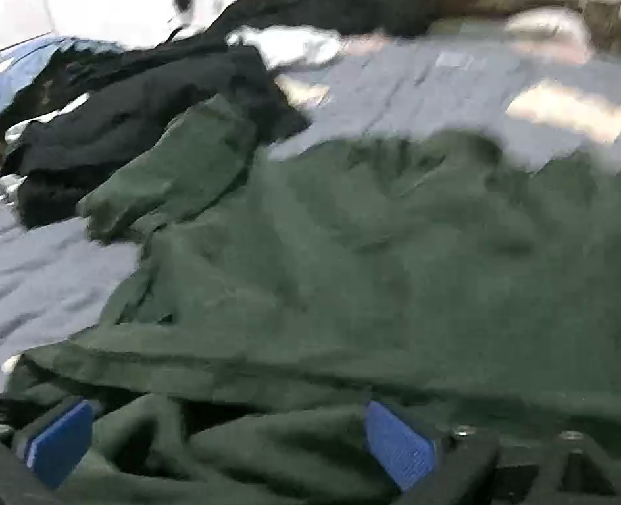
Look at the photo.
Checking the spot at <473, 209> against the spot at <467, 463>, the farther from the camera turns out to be the spot at <473, 209>.
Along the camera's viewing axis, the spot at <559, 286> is 272 millimeters out.
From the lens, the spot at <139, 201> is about 396 millimeters away.
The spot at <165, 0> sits 1846 millimeters from the camera.
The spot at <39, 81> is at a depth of 943 millimeters.
